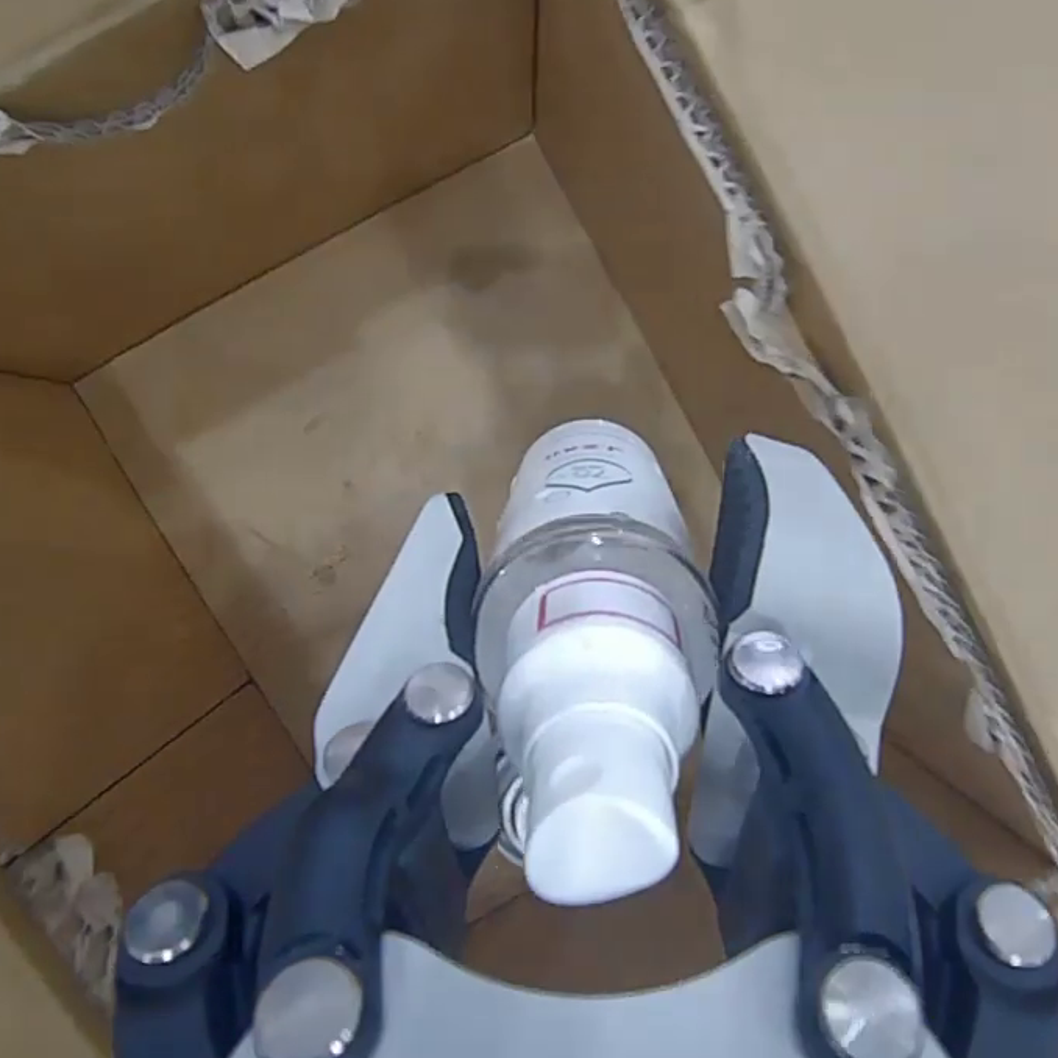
(1) Is the bottle positioned nearer to the camera than the box at (866, 86), or farther away from it? Answer with closer or farther.
Solution: closer
(2) quick one: does the box at (866, 86) move right or left to get to the bottle?
Solution: left
(3) To get to the bottle, does the box at (866, 86) need to travel up or down in the frame?
Solution: down
(4) Thinking about the white cap at (603, 773), would the box at (866, 86) need to go farther away from the camera or closer to the camera to end up in the same spot?
Solution: closer
(5) Which direction in the image, down or up, should the white cap at (603, 773) be moved toward the box at (866, 86)?
Solution: up
